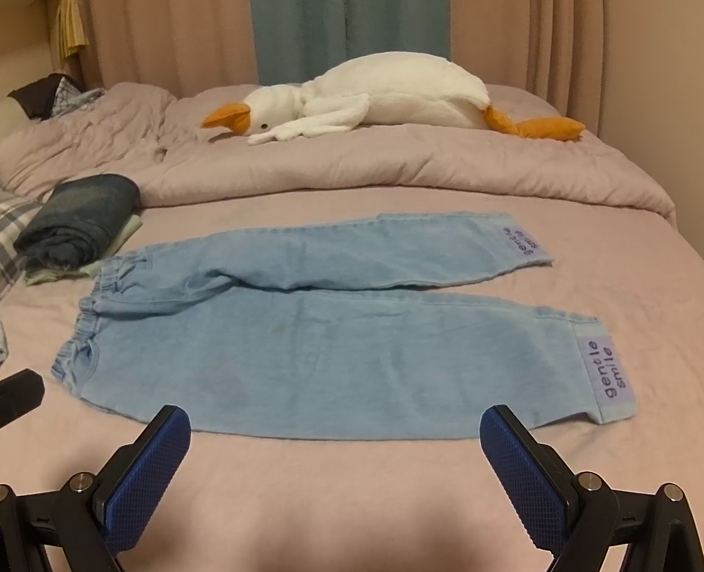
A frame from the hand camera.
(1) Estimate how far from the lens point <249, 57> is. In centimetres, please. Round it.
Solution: The distance from the camera to point <249, 57> is 113 centimetres.
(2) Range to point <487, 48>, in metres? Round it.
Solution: Point <487, 48> lies at roughly 1.07 metres from the camera.
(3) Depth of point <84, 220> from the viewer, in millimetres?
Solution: The estimated depth of point <84, 220> from the camera is 457 millimetres.
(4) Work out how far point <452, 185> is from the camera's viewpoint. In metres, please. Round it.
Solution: The camera sees point <452, 185> at a depth of 0.60 metres.
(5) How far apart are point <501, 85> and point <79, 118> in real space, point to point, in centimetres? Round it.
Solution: From point <501, 85> to point <79, 118> it is 148 centimetres.
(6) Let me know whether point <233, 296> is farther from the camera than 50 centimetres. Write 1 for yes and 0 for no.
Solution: 0
